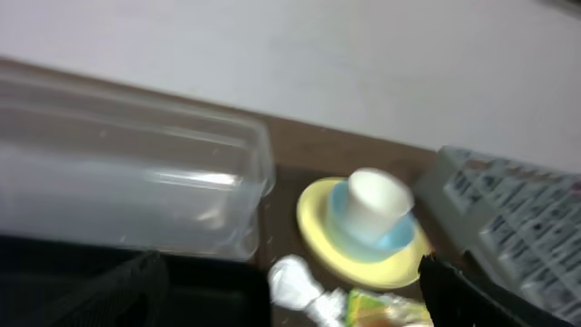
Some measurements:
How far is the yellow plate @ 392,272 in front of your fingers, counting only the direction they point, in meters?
Around 0.198 meters to go.
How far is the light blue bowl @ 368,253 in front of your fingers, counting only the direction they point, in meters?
Around 0.198 meters to go.
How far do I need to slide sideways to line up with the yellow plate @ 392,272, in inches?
Probably 4.9 inches right.
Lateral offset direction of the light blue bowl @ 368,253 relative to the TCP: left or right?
Right, no doubt.
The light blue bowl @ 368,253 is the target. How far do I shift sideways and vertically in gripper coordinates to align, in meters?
Shift 0.090 meters right and 0.179 meters down.
